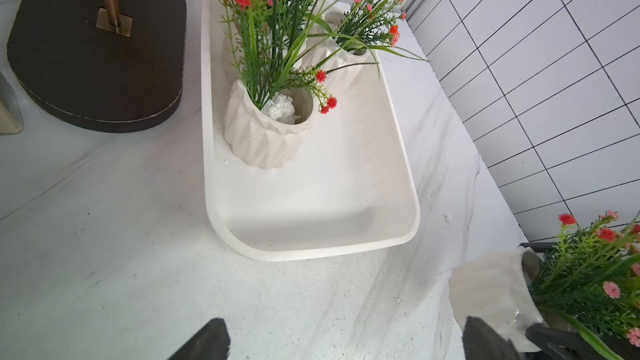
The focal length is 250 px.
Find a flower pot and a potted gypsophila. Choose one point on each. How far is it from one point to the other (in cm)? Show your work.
Flower pot: pixel (265, 141), depth ≈ 25.6 cm
Potted gypsophila: pixel (364, 28), depth ≈ 32.2 cm
Difference across the image ≈ 18.3 cm
Depth difference = 32.2 − 25.6 = 6.6 cm
Straight-line distance = √(difference across the image² + depth difference²) = √(18.3² + 6.6²) = 19.5 cm
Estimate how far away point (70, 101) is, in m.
0.212
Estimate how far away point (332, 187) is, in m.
0.350
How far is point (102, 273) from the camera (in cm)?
19.9
